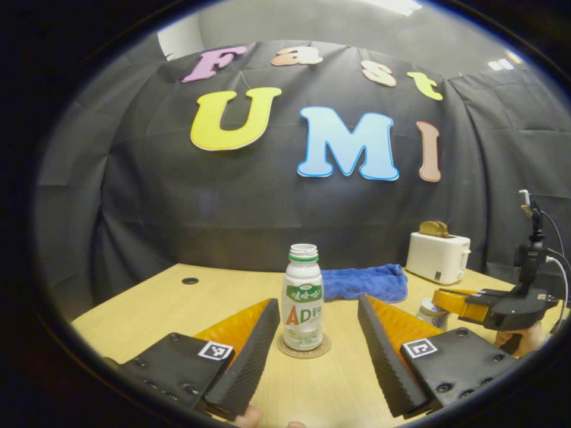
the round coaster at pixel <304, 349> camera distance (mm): 226
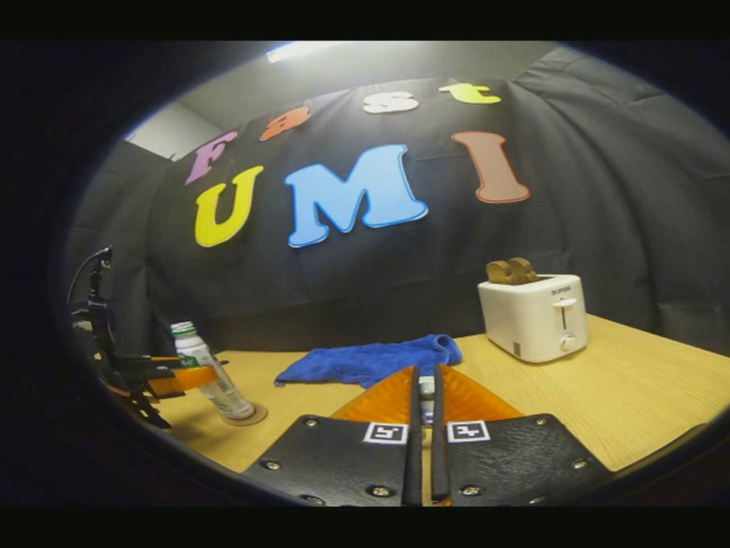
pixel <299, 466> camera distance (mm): 48
